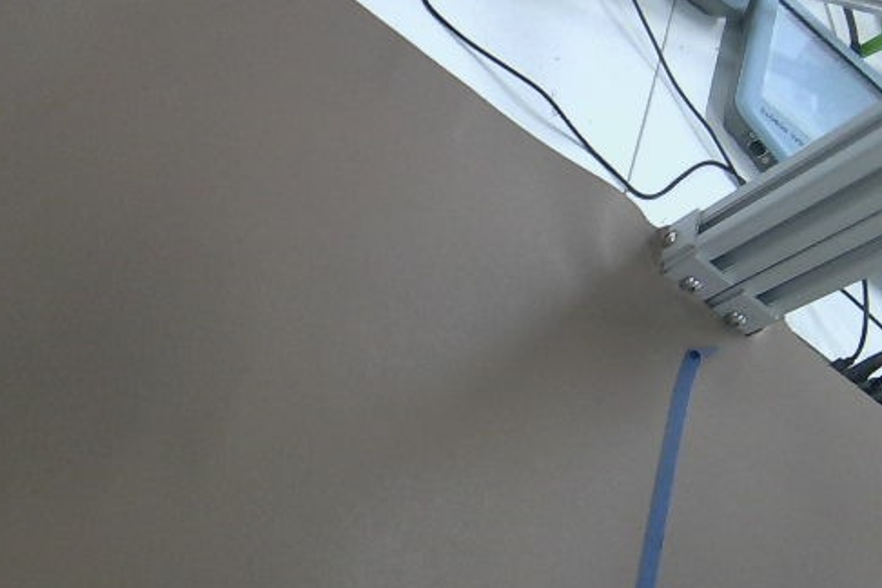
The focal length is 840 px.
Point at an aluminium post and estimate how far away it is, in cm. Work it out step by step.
Position in the image: (826, 211)
Edge pixels: (808, 149), (881, 270)
Size in the image = √((881 − 808)² + (270 − 149)²) = 141 px
Physical size ≈ 6.5 cm
Distance from the camera = focal length × physical size ÷ size in the image = 840 × 6.5 ÷ 141 = 38.7 cm
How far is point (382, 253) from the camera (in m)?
0.352
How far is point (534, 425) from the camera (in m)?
0.357
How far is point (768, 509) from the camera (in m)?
0.410
